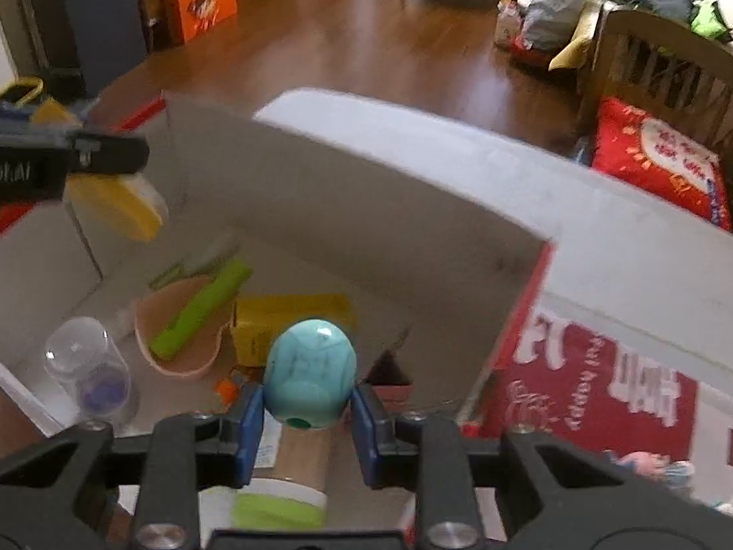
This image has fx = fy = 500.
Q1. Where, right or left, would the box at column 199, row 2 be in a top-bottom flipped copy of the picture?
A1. left

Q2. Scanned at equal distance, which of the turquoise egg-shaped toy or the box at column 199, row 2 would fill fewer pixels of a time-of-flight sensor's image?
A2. the turquoise egg-shaped toy

